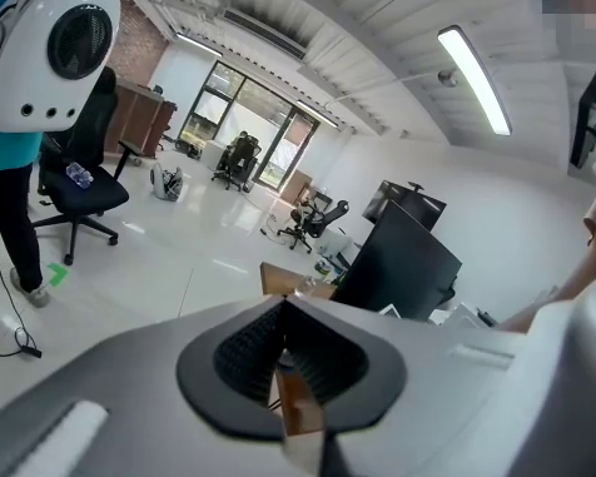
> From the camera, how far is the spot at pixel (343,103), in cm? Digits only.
324.3
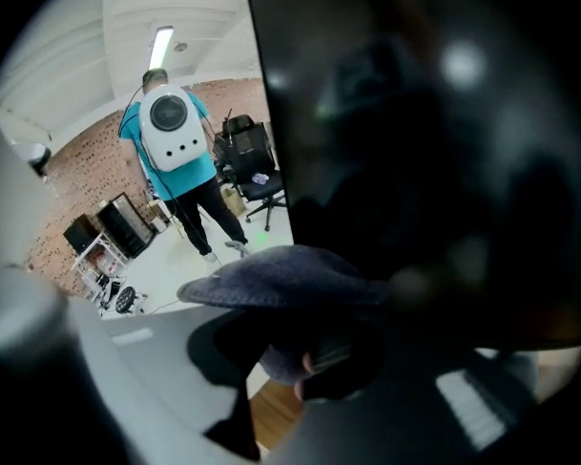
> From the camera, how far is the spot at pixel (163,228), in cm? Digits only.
235.2
